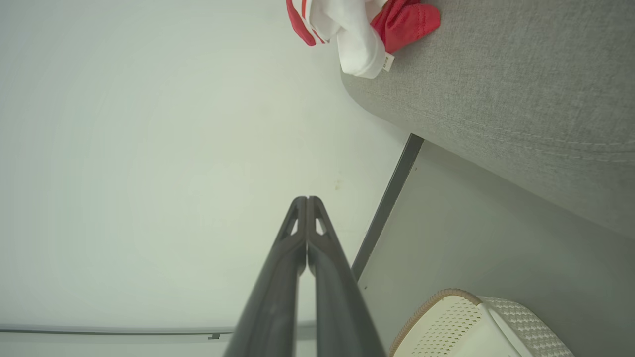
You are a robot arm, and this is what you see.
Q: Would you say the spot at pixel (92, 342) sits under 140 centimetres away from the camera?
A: Yes.
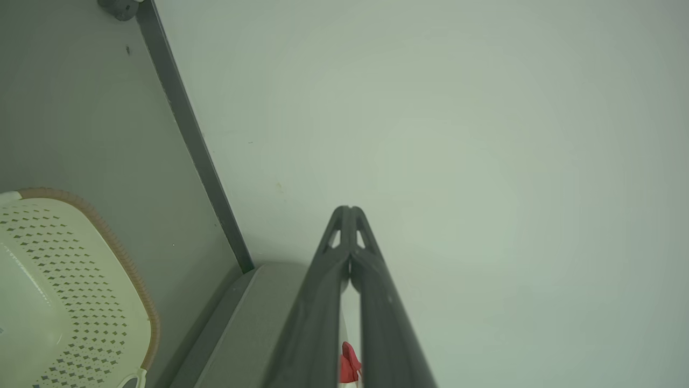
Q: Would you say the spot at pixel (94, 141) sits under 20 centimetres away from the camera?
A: No.
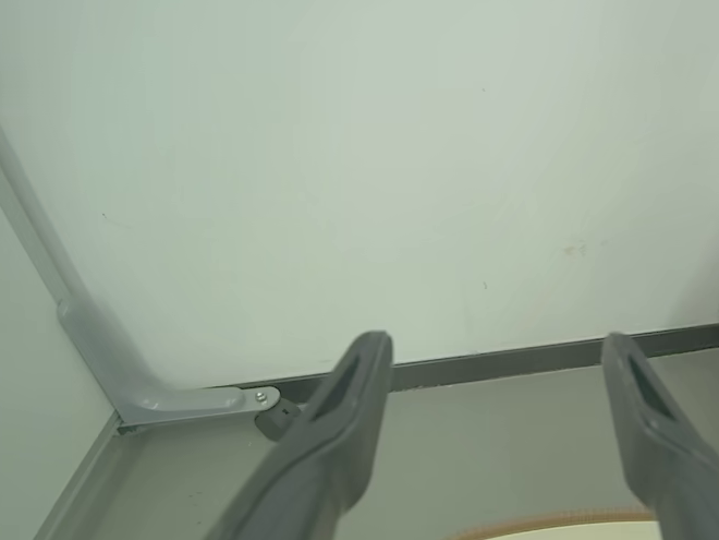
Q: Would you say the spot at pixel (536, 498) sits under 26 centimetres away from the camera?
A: No.
